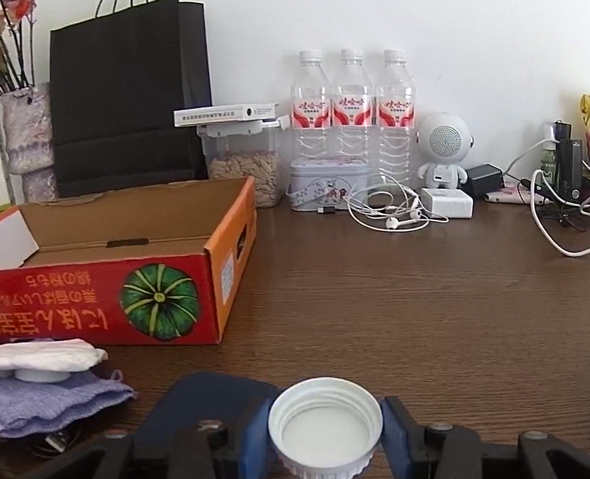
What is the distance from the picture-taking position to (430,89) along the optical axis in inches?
25.31

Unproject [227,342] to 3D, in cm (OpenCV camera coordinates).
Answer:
(-4.9, 7.3, 30.5)

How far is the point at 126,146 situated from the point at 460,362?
560 mm

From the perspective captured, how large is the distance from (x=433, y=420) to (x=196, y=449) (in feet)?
0.580

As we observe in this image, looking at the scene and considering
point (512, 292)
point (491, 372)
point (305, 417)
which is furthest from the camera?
point (512, 292)

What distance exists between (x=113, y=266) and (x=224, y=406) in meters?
0.133

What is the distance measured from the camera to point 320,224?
0.540m

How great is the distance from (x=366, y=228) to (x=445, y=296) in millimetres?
186

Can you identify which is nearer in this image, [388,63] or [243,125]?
[243,125]

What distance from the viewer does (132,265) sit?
0.906 ft

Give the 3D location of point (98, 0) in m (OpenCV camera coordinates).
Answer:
(-0.355, -0.442, 0.646)

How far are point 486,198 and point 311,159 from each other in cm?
27.1

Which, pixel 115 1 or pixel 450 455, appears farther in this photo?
pixel 115 1

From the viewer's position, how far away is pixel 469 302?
1.101 feet

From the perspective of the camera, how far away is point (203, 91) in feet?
2.160

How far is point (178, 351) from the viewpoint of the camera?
0.295 m

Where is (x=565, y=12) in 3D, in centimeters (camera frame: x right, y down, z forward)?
(43.6, -40.4, 55.8)

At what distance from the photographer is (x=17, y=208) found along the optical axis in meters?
0.497

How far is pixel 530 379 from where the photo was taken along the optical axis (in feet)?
0.782

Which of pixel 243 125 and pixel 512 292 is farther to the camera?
pixel 243 125

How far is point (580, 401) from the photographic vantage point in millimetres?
212

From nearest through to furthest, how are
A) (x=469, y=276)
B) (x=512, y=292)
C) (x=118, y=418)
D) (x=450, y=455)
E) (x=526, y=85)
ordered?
(x=450, y=455) < (x=118, y=418) < (x=512, y=292) < (x=469, y=276) < (x=526, y=85)

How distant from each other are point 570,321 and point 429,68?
47.4cm
